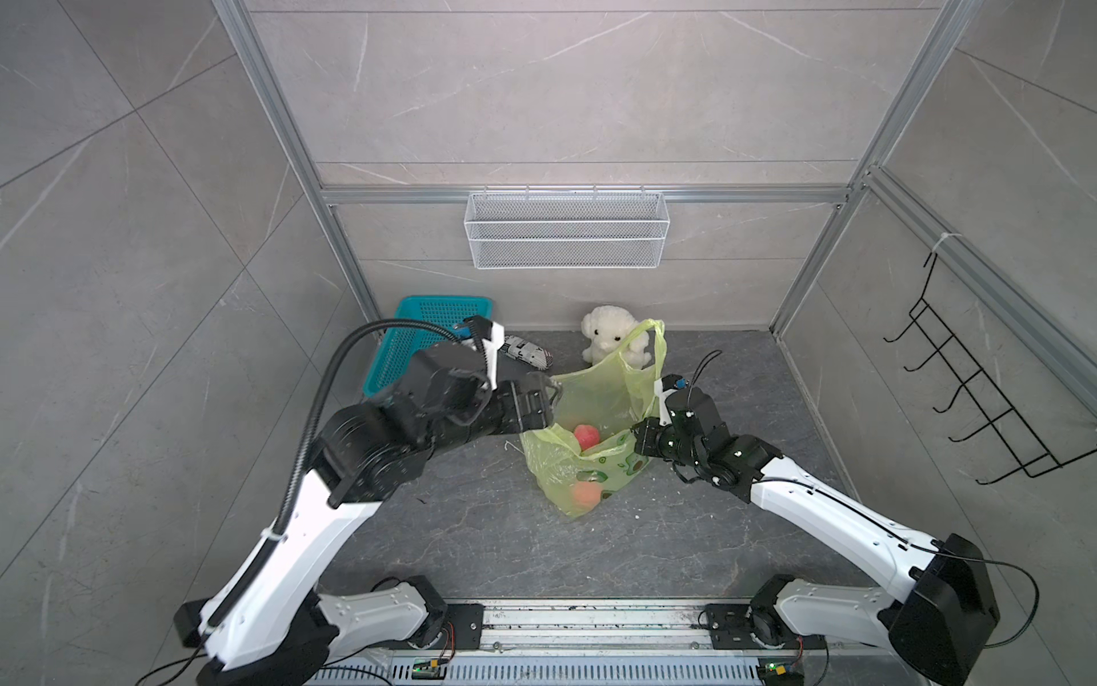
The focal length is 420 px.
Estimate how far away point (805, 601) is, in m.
0.599
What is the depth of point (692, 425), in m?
0.612
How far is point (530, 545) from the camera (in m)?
0.850
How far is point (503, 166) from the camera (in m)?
0.900
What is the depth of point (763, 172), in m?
0.914
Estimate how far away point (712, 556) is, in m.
0.837
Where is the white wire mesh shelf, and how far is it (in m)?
(632, 234), 0.900 m
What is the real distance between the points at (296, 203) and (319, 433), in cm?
73.4
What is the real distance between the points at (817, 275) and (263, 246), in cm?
127.8
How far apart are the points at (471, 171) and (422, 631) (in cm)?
88.3
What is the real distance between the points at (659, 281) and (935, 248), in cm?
56.8
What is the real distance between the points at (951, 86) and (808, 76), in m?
0.242
